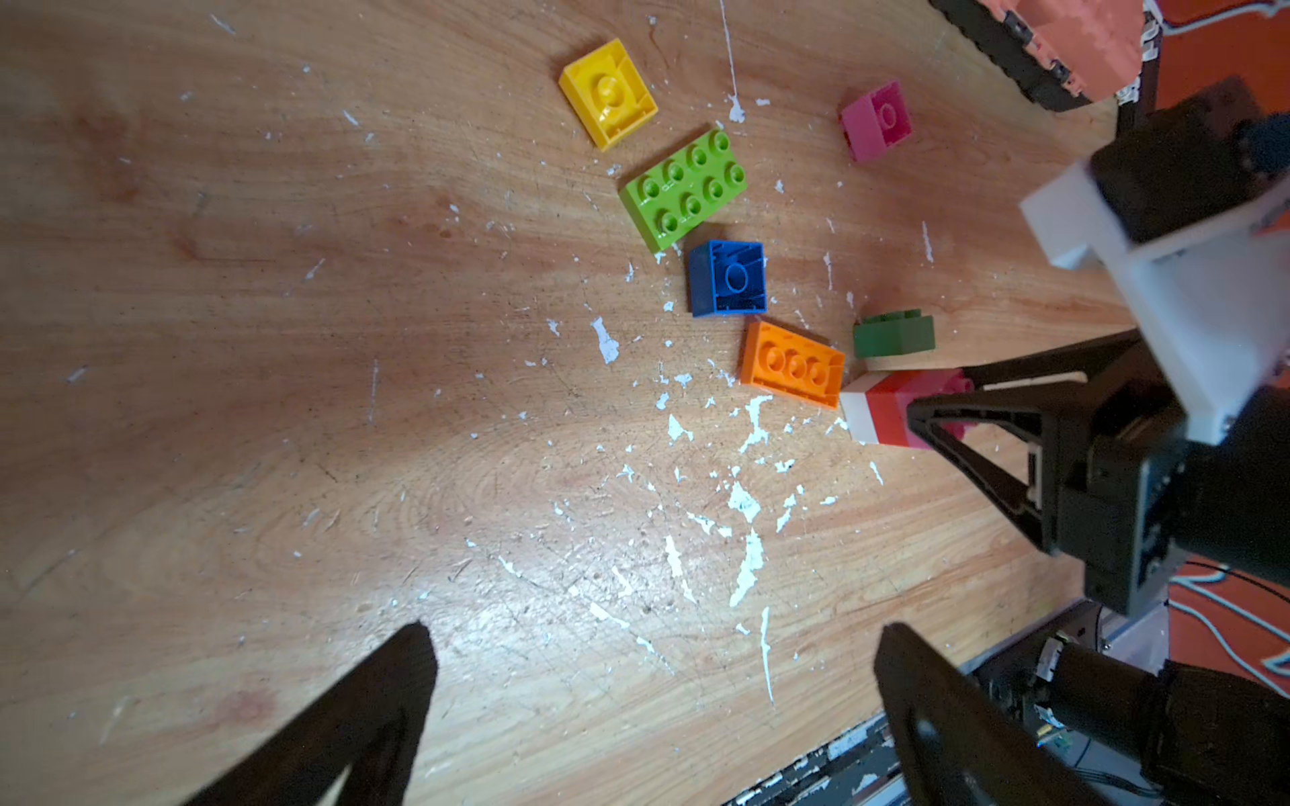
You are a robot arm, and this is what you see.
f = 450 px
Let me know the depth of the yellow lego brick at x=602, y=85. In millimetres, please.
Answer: 195 mm
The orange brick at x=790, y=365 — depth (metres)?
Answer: 0.243 m
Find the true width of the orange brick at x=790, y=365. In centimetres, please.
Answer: 3.1 cm
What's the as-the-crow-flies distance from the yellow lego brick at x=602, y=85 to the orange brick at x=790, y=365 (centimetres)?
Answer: 15.4 cm
